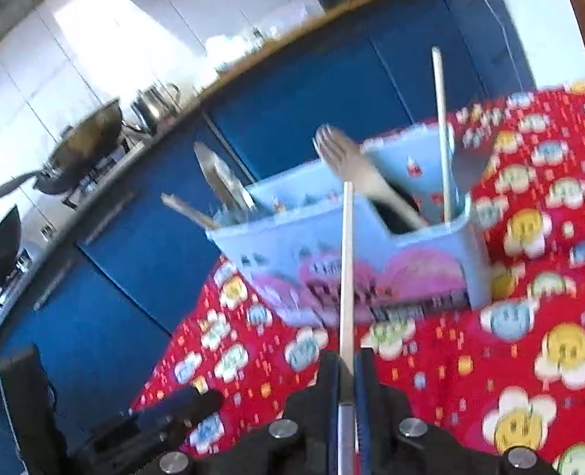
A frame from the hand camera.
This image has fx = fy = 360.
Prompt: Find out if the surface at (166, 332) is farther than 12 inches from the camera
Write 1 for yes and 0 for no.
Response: 1

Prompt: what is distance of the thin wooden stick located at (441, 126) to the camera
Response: The camera is 7.7 inches from the thin wooden stick located at (441, 126).

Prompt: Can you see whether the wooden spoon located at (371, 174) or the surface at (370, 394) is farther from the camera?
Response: Looks like the wooden spoon located at (371, 174).

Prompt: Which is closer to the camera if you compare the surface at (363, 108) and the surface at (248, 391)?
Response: The surface at (248, 391), it seems.

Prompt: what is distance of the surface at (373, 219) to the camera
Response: Looks like 7.6 inches.

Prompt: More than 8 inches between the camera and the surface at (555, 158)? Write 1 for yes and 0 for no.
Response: 1

